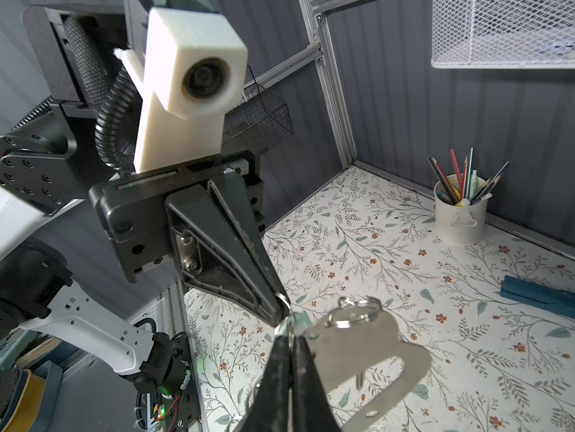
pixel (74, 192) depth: 0.19 metres.
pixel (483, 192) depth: 0.45 metres.
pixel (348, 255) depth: 0.62 metres.
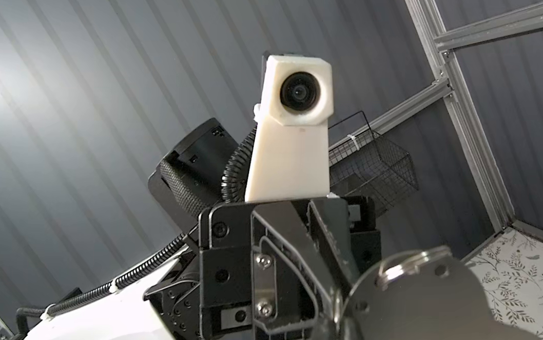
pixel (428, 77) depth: 0.75 metres.
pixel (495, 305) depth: 0.63 metres.
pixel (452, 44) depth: 0.68 metres.
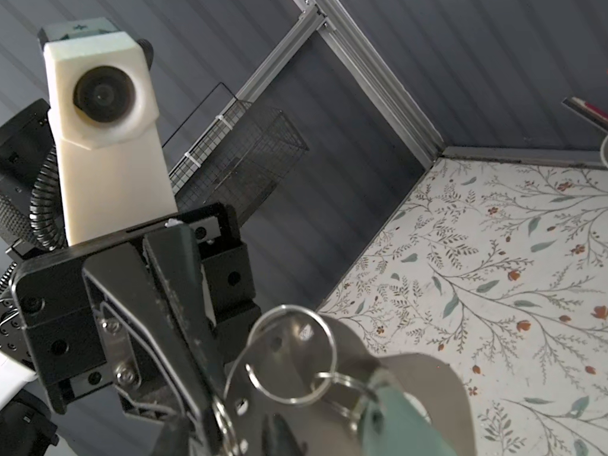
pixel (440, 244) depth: 0.73 metres.
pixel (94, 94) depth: 0.13 metres.
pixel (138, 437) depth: 0.79 metres.
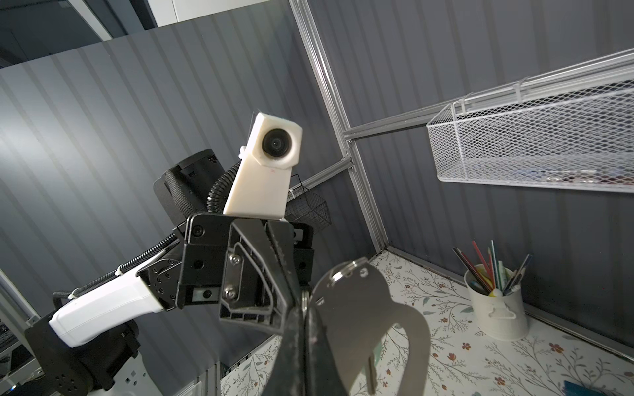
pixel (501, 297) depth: 0.43 metres.
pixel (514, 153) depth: 0.33 metres.
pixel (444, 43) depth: 0.45 metres.
